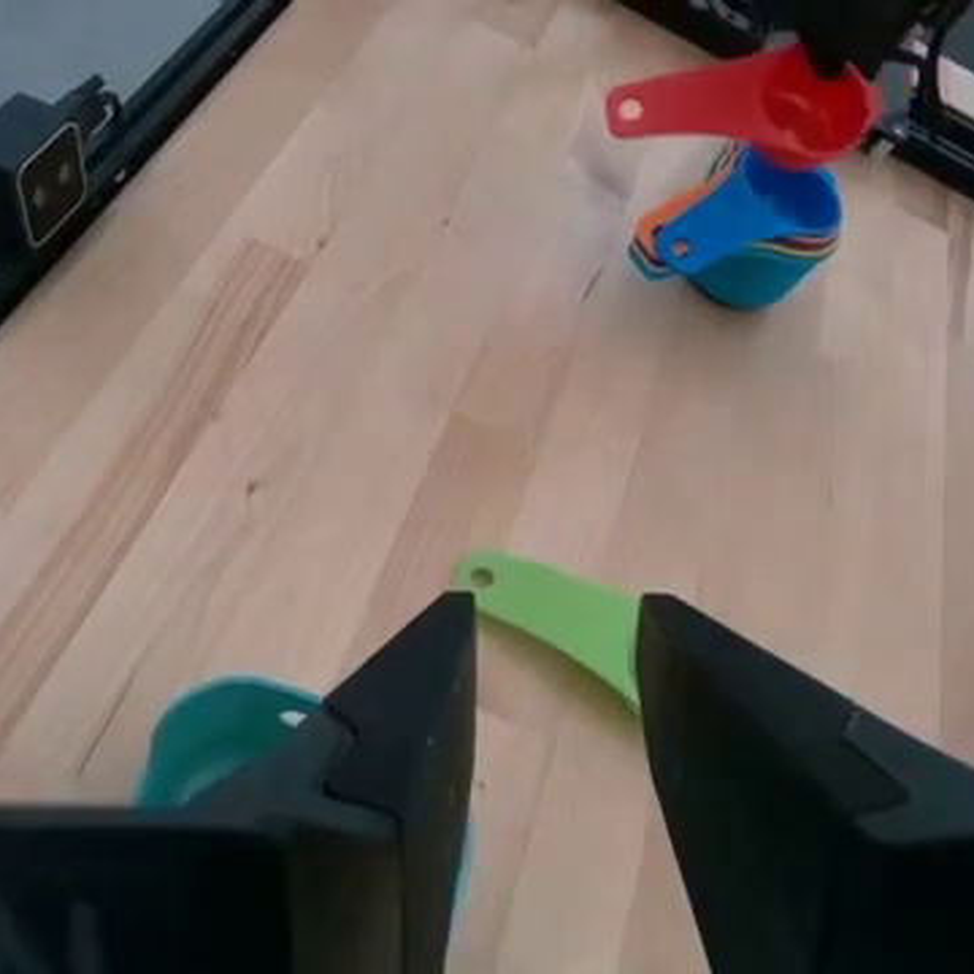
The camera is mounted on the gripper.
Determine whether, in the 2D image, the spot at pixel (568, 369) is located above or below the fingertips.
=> above
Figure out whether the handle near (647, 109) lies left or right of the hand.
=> right
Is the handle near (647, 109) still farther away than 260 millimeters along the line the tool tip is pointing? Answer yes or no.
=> yes
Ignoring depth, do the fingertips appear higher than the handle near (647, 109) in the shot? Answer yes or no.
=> no
